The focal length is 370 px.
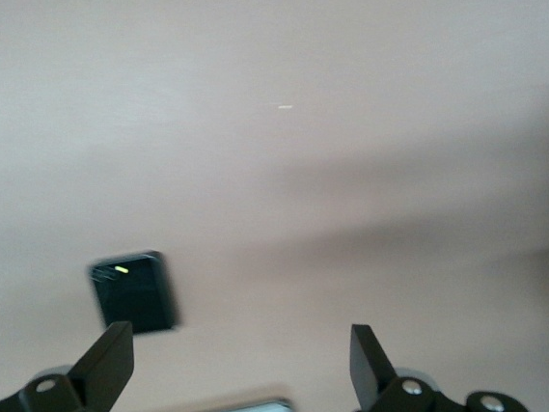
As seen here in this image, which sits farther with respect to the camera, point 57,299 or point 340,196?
point 57,299

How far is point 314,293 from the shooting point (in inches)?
14.76

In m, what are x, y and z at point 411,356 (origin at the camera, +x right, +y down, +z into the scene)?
(0.140, 0.155, 0.386)

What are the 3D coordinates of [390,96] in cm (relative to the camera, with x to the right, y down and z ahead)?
(10.4, -9.9, 33.3)

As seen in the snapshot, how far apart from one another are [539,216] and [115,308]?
1.391ft

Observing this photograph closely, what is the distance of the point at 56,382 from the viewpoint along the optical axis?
0.355 ft

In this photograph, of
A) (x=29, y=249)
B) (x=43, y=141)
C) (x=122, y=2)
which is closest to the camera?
(x=122, y=2)

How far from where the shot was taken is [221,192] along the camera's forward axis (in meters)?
0.36

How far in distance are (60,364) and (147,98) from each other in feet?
0.99

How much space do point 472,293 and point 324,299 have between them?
145 millimetres

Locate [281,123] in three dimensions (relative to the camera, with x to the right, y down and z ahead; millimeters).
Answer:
(6, -75, 341)

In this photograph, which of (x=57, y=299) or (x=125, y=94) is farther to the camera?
(x=57, y=299)

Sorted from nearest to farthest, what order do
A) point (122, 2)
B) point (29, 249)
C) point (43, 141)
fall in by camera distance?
point (122, 2) → point (43, 141) → point (29, 249)

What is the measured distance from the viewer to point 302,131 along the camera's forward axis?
0.34m

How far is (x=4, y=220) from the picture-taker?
370mm

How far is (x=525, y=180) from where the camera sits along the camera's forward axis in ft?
1.13

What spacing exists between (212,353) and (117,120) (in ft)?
0.83

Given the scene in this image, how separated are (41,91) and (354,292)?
1.174 ft

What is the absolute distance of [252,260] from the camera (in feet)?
1.21

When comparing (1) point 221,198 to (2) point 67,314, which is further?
(2) point 67,314

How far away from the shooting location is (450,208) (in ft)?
1.16

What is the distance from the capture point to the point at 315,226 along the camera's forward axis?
1.182 ft

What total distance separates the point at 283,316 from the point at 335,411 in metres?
0.12
